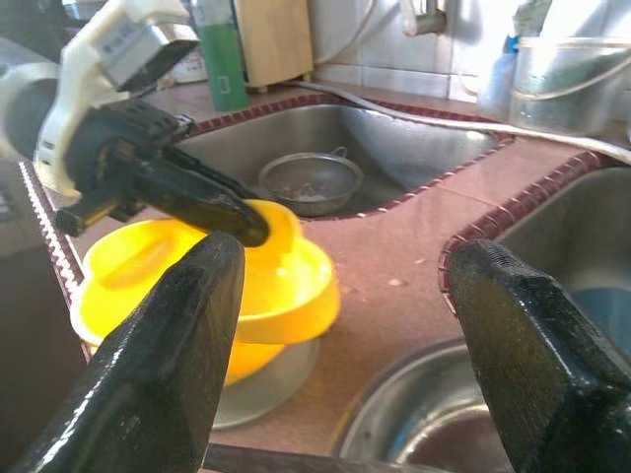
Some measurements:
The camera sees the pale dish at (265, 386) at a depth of 0.190 m.
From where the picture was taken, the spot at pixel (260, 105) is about 0.709 m away.
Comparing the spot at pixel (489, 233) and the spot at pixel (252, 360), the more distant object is the spot at pixel (489, 233).
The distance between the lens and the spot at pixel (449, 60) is 0.619 m.
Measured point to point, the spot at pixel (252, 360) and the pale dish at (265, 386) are 0.022 m apart.
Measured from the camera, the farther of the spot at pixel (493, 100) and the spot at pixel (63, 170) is the spot at pixel (493, 100).
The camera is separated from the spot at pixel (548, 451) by 0.063 m.
